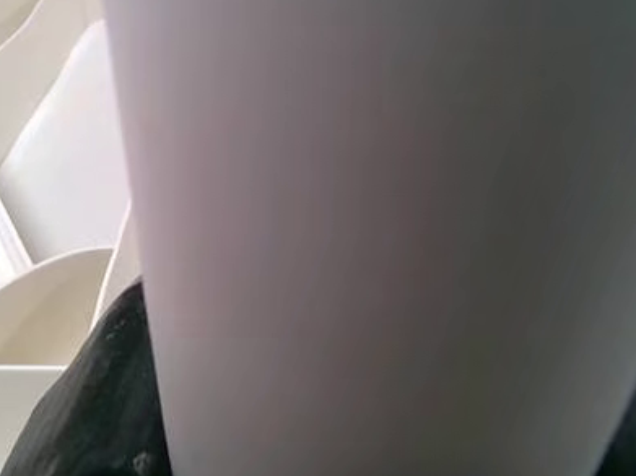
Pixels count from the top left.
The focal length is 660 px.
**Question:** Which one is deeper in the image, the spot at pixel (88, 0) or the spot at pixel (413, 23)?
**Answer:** the spot at pixel (88, 0)

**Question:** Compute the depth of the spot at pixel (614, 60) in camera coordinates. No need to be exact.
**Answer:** 4 centimetres

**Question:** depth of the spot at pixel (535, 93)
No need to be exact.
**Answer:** 5 centimetres

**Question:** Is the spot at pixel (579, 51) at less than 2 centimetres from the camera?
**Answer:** no

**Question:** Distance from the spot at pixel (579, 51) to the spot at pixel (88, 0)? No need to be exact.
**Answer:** 33 centimetres

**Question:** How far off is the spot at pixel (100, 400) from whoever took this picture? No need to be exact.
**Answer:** 6 centimetres

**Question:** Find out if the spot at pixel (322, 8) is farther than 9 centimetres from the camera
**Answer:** no

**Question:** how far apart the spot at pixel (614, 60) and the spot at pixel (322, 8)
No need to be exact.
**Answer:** 2 centimetres

